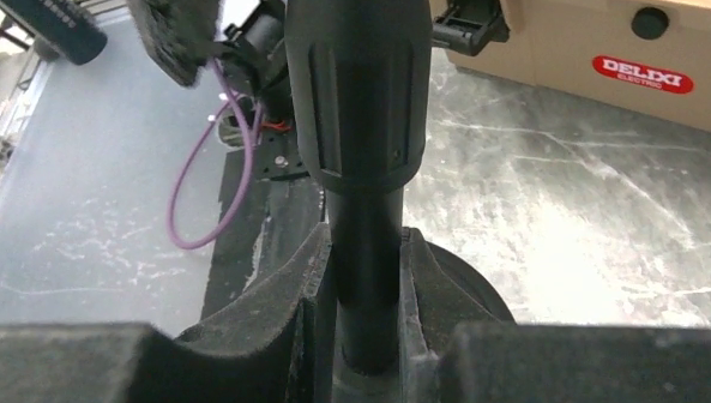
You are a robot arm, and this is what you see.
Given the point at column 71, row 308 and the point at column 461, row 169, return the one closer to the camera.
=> The point at column 461, row 169 is closer.
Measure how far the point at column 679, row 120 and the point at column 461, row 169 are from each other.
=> Straight line: 19.3 cm.
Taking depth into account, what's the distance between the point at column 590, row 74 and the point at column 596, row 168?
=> Close to 8.2 cm.
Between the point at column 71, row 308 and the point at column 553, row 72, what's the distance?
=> The distance is about 55.9 cm.
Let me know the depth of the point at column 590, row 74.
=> 43.2 cm, roughly.
